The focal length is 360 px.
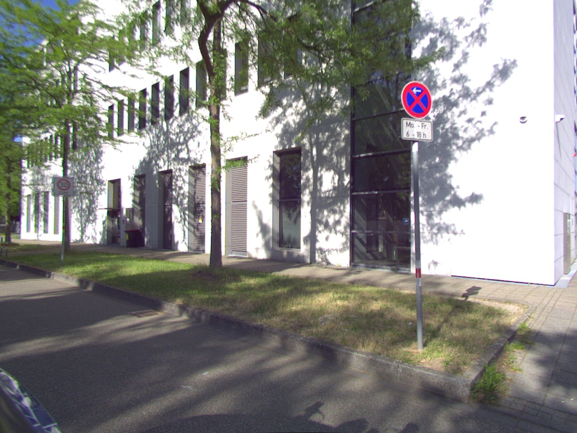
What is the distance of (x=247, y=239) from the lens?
1508 centimetres

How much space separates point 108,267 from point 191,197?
7.03 m

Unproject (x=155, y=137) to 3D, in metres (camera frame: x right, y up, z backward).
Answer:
(-7.48, 4.32, -20.64)

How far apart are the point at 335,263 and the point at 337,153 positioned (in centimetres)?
358

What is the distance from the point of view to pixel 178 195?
61.8ft

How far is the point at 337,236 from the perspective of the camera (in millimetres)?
11998

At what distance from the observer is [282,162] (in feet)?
48.0

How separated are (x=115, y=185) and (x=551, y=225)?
2508cm

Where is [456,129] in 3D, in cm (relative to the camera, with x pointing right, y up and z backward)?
(451, 227, -943)

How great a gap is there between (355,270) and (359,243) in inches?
59.3

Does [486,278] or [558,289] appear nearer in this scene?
[558,289]

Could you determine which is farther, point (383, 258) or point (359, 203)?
point (383, 258)

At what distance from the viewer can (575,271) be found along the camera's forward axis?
387 inches

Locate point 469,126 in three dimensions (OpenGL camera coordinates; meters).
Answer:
(4.76, 2.29, -9.23)

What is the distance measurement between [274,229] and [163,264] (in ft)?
13.8

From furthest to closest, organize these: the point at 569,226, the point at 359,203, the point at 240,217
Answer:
the point at 240,217
the point at 359,203
the point at 569,226

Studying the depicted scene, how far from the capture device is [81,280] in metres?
9.43

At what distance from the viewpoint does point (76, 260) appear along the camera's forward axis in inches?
553

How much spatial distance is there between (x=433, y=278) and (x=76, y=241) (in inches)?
1109

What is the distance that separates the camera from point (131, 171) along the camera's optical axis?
74.1 ft

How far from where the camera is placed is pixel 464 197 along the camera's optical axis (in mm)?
9246

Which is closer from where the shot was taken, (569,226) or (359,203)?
(569,226)

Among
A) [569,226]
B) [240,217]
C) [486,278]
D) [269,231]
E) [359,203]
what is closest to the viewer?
[486,278]
